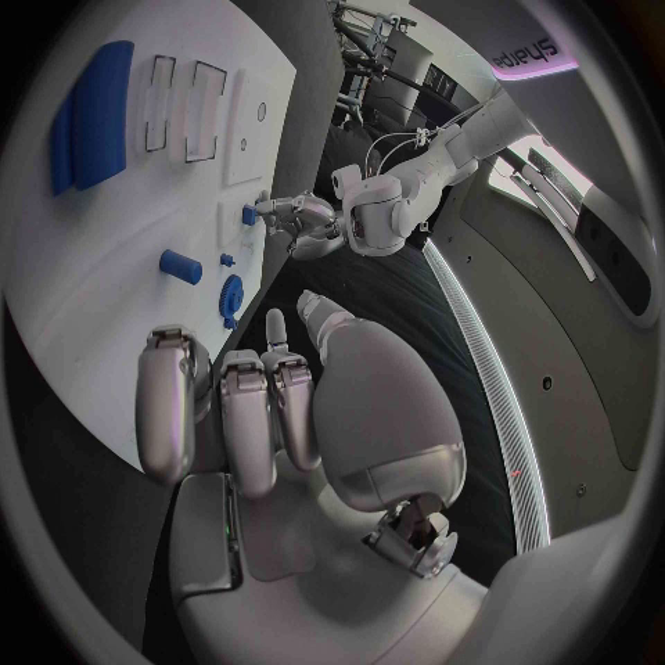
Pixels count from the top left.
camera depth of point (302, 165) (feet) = 1.5
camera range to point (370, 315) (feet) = 4.0
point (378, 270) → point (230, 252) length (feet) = 5.3
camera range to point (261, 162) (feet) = 0.8
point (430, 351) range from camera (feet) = 4.0
